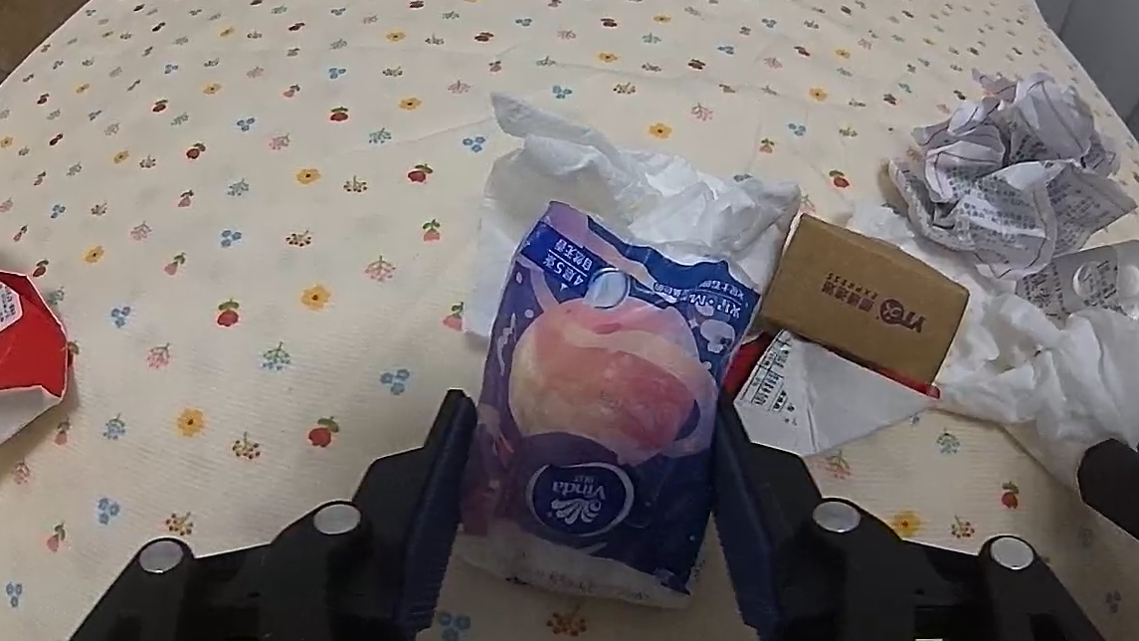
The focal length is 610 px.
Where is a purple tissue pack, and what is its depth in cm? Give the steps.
Location: (604, 397)
Opposite edges: (482, 380), (713, 431)
Apparent span = √((713 - 482)² + (431 - 380)²) = 237 px
Real span ≈ 4.3 cm
Distance = focal length · real span / apparent span = 610 · 4.3 / 237 = 11.1 cm
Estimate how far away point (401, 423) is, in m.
0.13
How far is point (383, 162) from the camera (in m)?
0.19
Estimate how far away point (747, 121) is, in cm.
21.7
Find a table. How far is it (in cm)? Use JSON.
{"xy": [285, 149], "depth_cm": 19.0}
